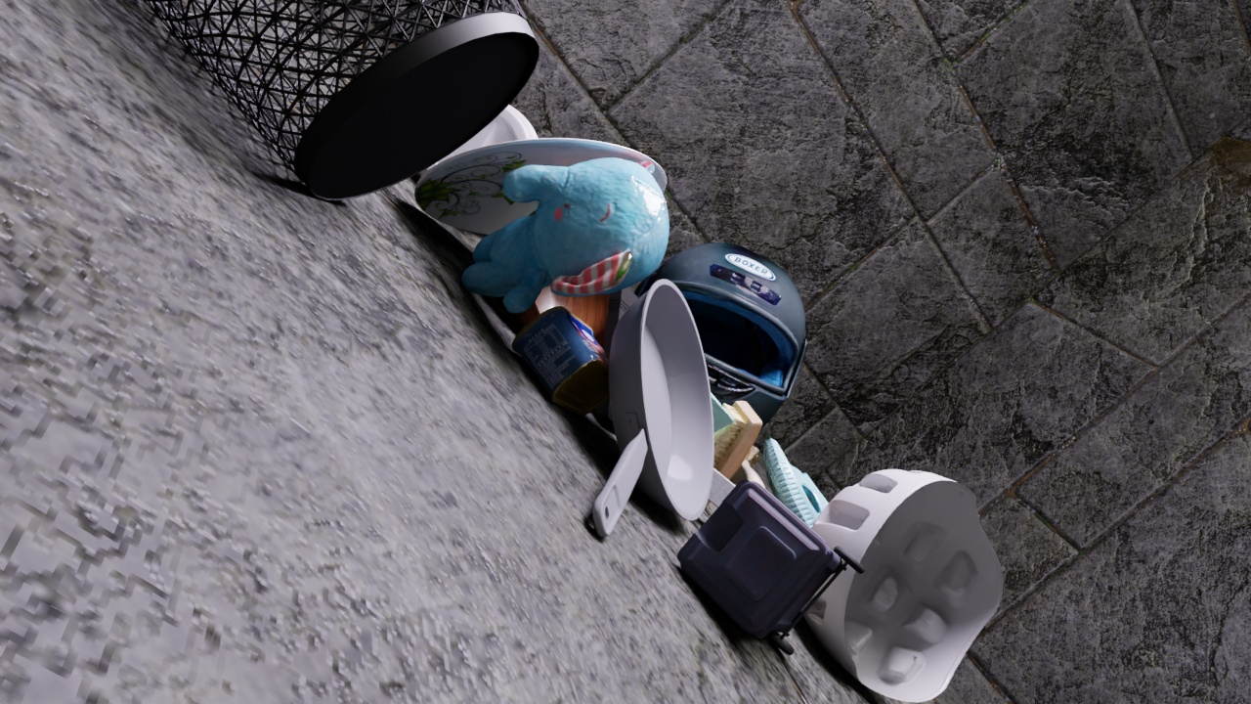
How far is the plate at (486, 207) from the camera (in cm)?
82.6
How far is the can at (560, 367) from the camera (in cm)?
72.9
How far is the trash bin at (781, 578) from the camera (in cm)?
68.5
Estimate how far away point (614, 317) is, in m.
0.845
